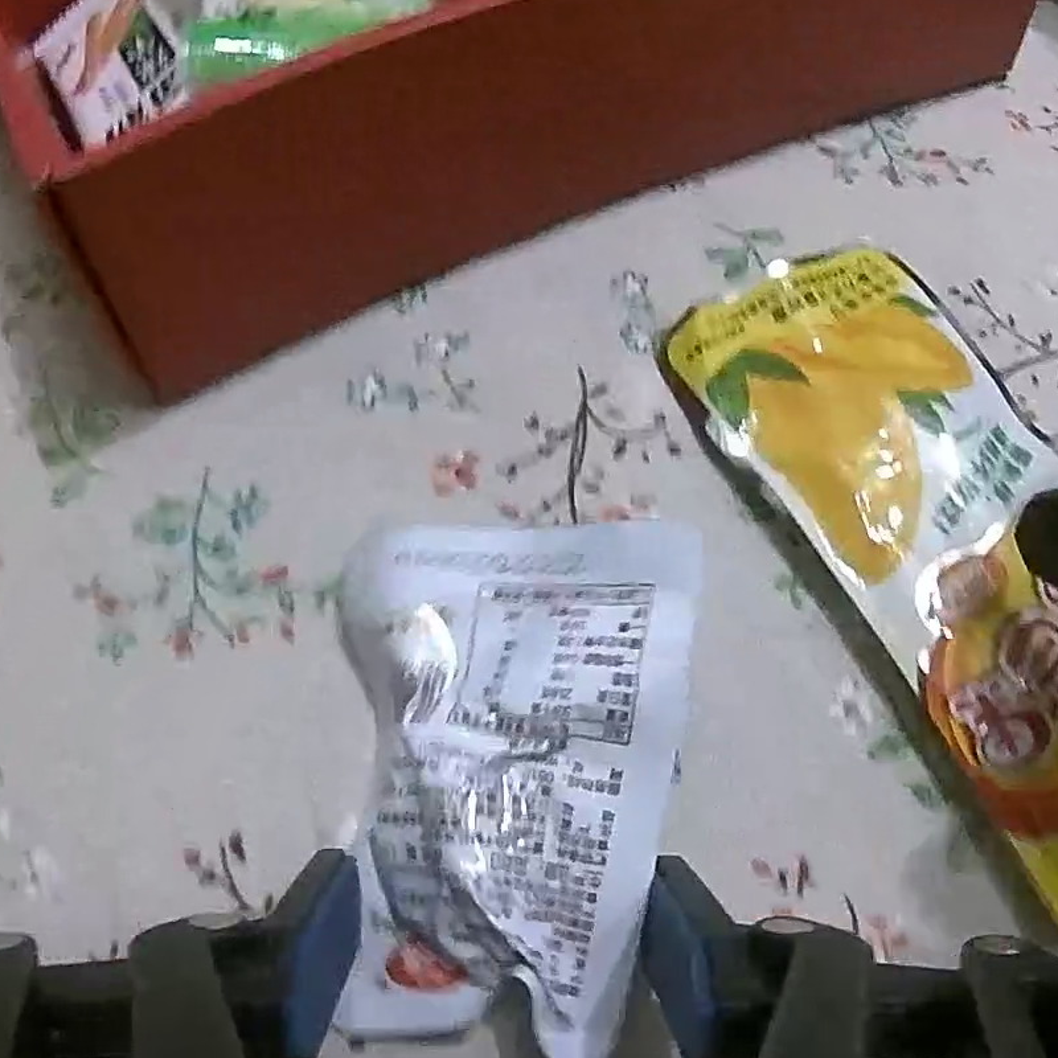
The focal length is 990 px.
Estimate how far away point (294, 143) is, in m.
0.17
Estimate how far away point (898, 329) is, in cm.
20.2
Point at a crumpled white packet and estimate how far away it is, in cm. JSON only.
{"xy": [525, 735], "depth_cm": 17.0}
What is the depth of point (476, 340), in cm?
21.5
